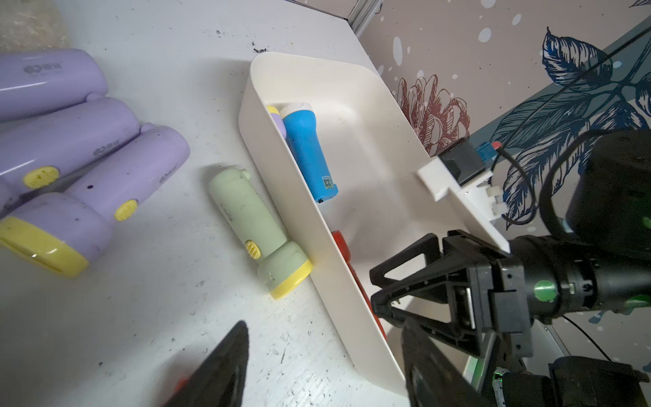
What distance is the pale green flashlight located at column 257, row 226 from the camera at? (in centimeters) 21
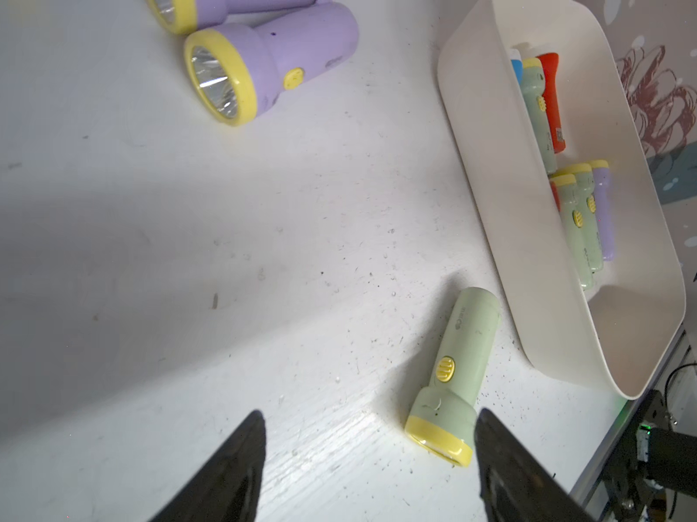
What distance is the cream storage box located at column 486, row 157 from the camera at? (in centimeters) 26
